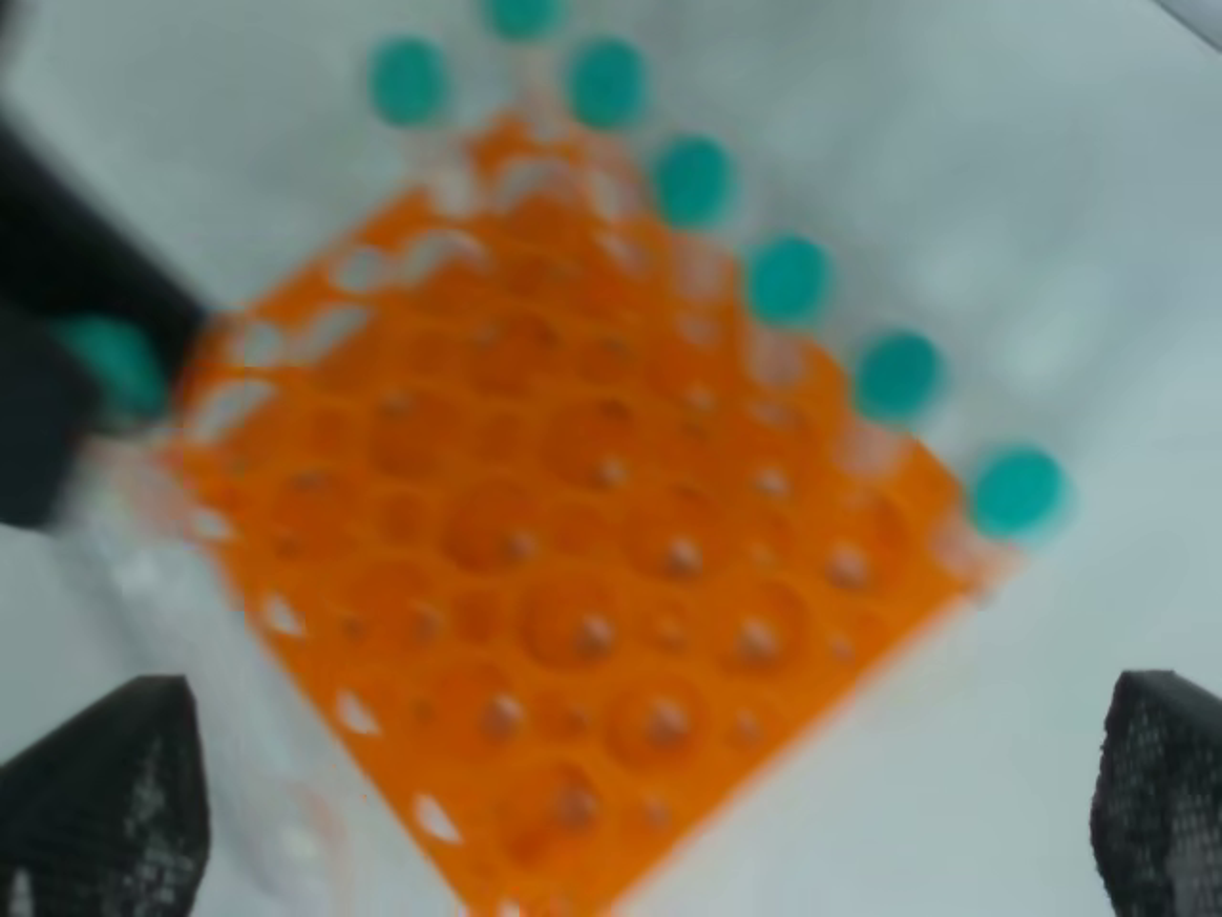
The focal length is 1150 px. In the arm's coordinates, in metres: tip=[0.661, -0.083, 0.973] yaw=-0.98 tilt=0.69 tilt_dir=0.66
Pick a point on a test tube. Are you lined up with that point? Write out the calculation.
Test tube: pixel (787, 268)
Going straight down, the gripper lands at: (667, 797)
Gap right in the image ≈ 0.042 m
Gap up in the image ≈ 0.162 m
Image right, in the arm's axes = (cos(yaw), sin(yaw)) = (cos(-0.98), sin(-0.98)) = (0.557, -0.830)
Image up, in the arm's axes = (-sin(yaw), cos(yaw)) = (0.830, 0.557)
Move = gap right × image right + gap up × image up = 0.042 × (0.557, -0.830) + 0.162 × (0.830, 0.557) = (0.158, 0.055) m
Goal = tip + move = (0.661, -0.083) + (0.158, 0.055) = (0.819, -0.028) m
Distance to move = √(0.158² + 0.055²) = 0.167 m
Lined up (within 0.02 m)? 0.167 ≥ 0.02, so no
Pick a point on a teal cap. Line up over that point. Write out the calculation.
Teal cap: pixel (409, 86)
Going straight down, the gripper lands at: (667, 797)
Gap right in the image ≈ -0.087 m
Gap up in the image ≈ 0.246 m
Image right, in the arm's axes = (cos(yaw), sin(yaw)) = (cos(-0.98), sin(-0.98)) = (0.557, -0.830)
Image up, in the arm's axes = (-sin(yaw), cos(yaw)) = (0.830, 0.557)
Move = gap right × image right + gap up × image up = -0.087 × (0.557, -0.830) + 0.246 × (0.830, 0.557) = (0.156, 0.209) m
Goal = tip + move = (0.661, -0.083) + (0.156, 0.209) = (0.817, 0.126) m
Distance to move = √(0.156² + 0.209²) = 0.261 m
Lined up before the move (within 0.02 m)? 0.261 ≥ 0.02, so no
